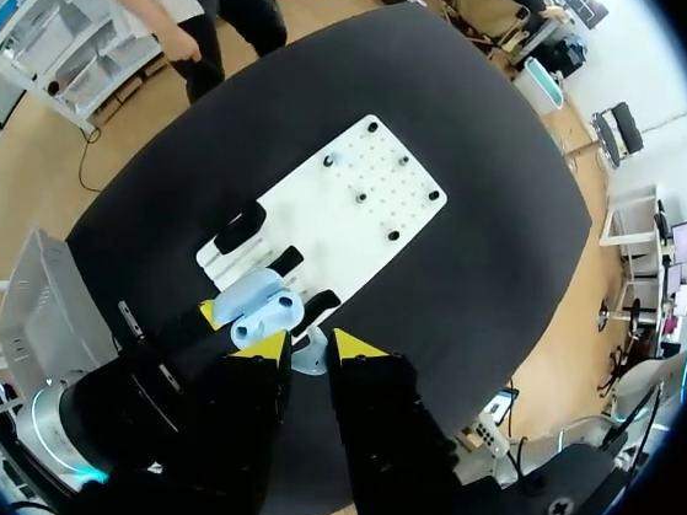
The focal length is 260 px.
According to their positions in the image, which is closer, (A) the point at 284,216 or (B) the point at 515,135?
(A) the point at 284,216

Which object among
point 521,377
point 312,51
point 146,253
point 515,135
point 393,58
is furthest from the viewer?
point 521,377

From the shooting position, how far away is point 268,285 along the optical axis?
0.467 feet

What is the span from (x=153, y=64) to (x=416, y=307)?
1745mm

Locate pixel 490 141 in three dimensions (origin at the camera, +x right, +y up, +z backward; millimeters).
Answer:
(254, 187, -356)

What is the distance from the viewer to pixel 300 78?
308 millimetres

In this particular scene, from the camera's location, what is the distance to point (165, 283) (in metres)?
0.275

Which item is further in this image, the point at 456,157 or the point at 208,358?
the point at 456,157

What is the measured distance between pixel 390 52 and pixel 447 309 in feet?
1.368

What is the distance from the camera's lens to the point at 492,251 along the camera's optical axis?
348 mm

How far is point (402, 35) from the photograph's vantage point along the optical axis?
33.9cm

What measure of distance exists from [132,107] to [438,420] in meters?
1.810

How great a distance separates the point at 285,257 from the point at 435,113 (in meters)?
0.310

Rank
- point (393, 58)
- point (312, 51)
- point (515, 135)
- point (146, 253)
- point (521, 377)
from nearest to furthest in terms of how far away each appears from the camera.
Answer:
point (146, 253), point (312, 51), point (393, 58), point (515, 135), point (521, 377)

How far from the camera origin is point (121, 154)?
0.908 meters

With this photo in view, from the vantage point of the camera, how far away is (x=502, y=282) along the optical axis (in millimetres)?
350

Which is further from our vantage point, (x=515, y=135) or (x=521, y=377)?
(x=521, y=377)

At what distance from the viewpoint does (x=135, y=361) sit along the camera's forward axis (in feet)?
0.404

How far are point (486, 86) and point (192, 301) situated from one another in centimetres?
60.8

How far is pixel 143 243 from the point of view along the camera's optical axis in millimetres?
270

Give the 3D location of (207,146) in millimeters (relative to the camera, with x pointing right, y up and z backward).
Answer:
(-179, 145, -287)

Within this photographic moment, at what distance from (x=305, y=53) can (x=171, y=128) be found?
0.236 metres

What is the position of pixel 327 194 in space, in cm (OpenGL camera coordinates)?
(-1.9, 7.5, -30.3)
